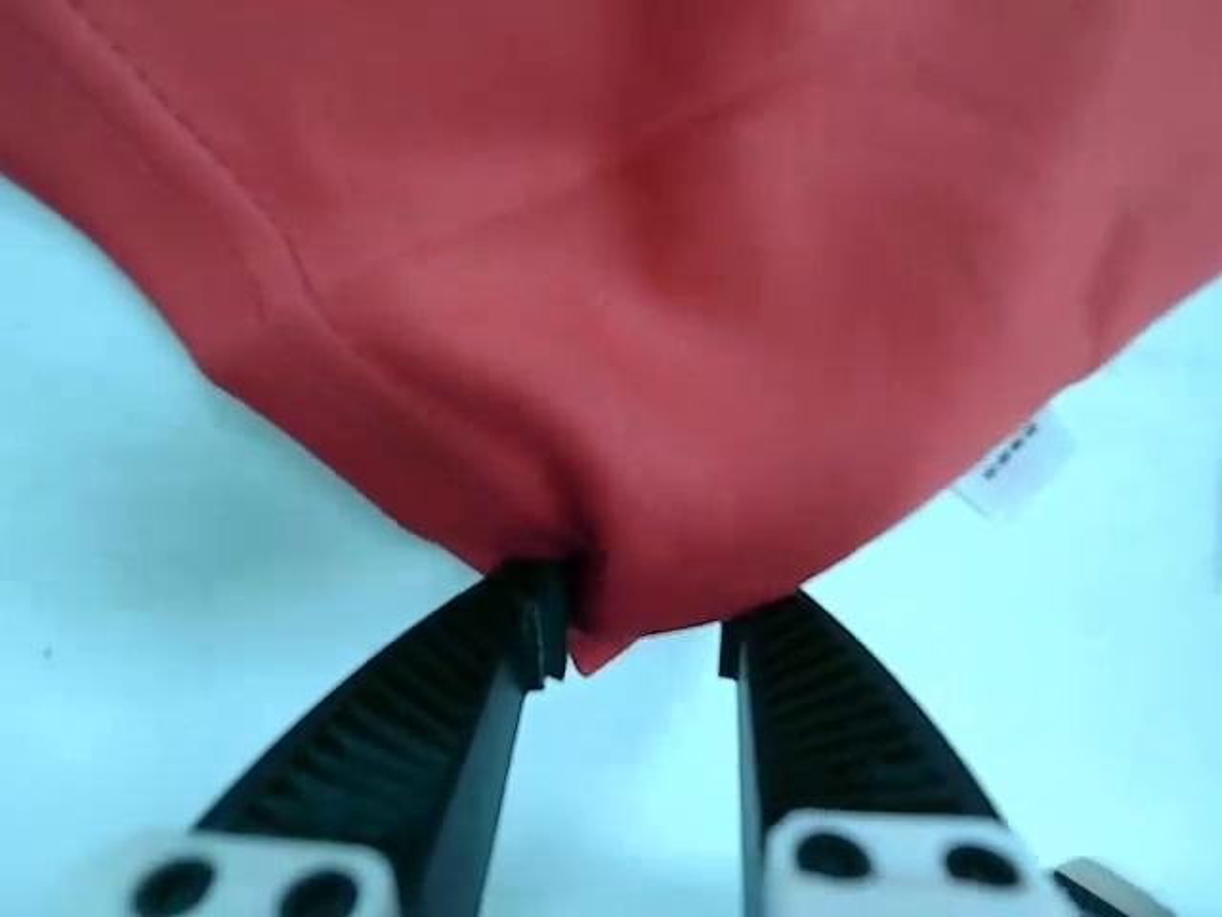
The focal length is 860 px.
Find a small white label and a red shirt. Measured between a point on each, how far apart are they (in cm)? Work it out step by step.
Small white label: at (1007, 465), depth: about 13.0 cm
Red shirt: at (632, 289), depth: about 12.3 cm
Gap across the image: about 6.2 cm
Depth gap = 13.0 - 12.3 = 0.7 cm
Straight-line distance = sqrt(gap across the image^2 + depth gap^2) = sqrt(6.2^2 + 0.7^2) = 6.2 cm
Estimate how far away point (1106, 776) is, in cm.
16.2
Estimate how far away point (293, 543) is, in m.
0.131
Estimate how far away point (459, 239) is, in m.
0.115
